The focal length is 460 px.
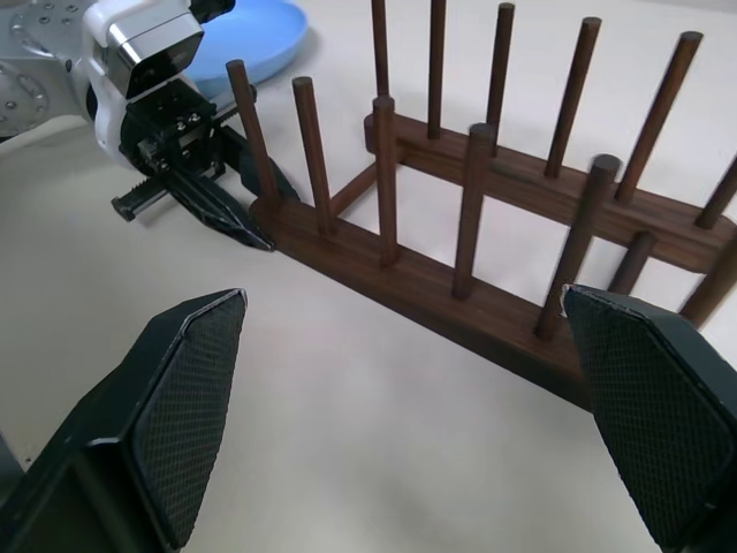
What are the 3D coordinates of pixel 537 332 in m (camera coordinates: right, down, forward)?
(0.071, 0.023, 0.184)

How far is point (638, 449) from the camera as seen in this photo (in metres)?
0.074

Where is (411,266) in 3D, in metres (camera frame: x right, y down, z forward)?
(0.023, -0.004, 0.217)

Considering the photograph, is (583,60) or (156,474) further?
(583,60)

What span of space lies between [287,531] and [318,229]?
0.136m

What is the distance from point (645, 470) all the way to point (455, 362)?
0.122 m

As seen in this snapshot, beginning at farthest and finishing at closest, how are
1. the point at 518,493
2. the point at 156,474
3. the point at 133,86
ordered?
the point at 133,86
the point at 518,493
the point at 156,474

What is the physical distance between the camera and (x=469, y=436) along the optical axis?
0.173 m

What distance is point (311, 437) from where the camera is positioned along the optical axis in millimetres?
178

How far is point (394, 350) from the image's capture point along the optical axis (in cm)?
20.1

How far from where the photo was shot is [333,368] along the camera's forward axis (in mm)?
198

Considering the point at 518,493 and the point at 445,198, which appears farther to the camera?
the point at 445,198

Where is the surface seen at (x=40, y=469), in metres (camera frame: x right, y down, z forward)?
(-0.037, 0.023, 0.052)

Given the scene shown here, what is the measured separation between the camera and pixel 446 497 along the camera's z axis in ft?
0.522

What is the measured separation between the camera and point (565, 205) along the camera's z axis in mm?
245

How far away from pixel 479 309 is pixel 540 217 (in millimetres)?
82

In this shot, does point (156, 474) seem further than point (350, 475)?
No

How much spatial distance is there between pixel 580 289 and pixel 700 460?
0.140 ft

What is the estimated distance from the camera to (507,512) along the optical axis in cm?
15.2

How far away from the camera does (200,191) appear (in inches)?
9.83

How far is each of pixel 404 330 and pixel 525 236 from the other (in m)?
0.086

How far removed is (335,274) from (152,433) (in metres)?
0.168

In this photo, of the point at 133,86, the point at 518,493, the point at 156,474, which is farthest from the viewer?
the point at 133,86
